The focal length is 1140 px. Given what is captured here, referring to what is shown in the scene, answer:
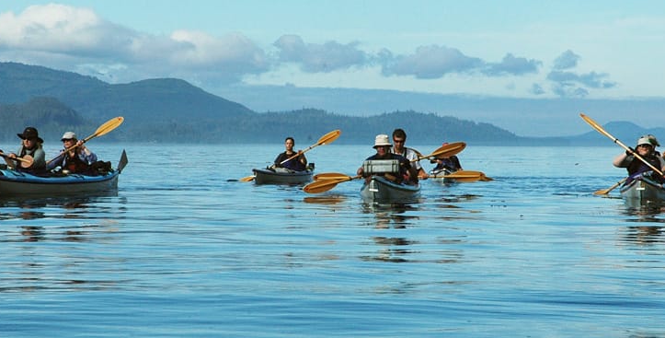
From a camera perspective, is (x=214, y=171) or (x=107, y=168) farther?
(x=214, y=171)

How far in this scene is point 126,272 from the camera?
16.0 meters

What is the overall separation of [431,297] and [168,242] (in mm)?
8505

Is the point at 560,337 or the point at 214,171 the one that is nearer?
the point at 560,337

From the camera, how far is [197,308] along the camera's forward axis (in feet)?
41.1

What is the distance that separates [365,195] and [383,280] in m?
16.5

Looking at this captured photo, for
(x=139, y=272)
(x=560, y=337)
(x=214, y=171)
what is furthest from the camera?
(x=214, y=171)

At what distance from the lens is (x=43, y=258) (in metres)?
17.6

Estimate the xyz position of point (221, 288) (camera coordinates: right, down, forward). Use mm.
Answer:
(-1402, 1507, 14268)

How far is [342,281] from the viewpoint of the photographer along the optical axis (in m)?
15.2

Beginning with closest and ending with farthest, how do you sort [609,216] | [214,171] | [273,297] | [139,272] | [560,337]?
1. [560,337]
2. [273,297]
3. [139,272]
4. [609,216]
5. [214,171]

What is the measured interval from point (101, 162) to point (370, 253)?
64.6 feet

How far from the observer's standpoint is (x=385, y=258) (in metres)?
18.2

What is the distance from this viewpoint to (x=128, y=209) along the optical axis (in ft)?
100

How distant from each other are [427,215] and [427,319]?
16762mm

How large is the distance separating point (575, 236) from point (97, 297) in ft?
41.5

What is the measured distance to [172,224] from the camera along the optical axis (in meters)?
25.7

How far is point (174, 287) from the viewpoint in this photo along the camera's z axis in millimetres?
14281

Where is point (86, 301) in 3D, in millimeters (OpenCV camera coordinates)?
(-2787, 1503, 12822)

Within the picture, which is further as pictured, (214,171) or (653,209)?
(214,171)

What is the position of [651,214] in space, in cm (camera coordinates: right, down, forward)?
(836, 118, 2988)

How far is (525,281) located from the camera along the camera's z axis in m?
15.4

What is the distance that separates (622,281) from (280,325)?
610 cm
